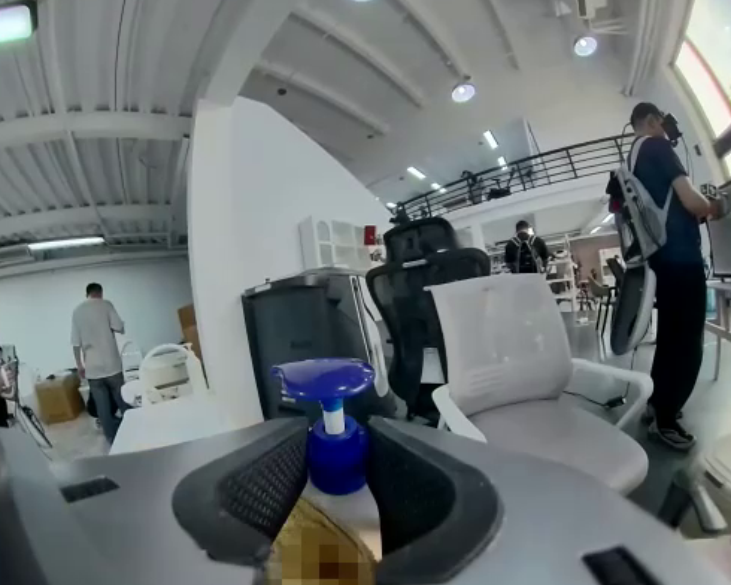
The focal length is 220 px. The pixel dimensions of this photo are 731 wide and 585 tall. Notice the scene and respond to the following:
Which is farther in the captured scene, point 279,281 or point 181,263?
point 181,263

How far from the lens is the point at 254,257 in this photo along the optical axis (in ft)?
6.697

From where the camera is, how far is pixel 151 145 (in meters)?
1.347

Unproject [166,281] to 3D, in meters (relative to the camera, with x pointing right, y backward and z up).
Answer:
(-3.432, -3.058, 0.248)

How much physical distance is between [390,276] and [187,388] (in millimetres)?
1317

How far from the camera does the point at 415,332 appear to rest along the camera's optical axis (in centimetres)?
96.5

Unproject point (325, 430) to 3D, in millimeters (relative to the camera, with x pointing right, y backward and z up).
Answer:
(-17, -91, -63)

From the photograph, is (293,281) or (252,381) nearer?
(293,281)

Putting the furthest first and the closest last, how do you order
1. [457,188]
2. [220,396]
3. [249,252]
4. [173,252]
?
[457,188] → [173,252] → [249,252] → [220,396]

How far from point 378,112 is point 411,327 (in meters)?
6.681

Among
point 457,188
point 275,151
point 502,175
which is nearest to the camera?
point 275,151

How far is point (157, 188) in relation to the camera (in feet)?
6.362

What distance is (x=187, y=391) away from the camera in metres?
0.994

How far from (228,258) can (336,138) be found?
5.695m

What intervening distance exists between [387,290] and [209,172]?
120.9cm

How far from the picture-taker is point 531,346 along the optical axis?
2.198ft

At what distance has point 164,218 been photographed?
2339mm

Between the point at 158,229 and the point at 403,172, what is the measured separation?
249.36 inches

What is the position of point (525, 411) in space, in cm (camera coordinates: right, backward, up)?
(53.6, -61.6, -37.5)

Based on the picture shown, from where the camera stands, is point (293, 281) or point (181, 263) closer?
point (293, 281)

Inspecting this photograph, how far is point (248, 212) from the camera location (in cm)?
203.1

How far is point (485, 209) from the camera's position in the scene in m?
5.004

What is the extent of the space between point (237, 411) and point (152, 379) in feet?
2.240
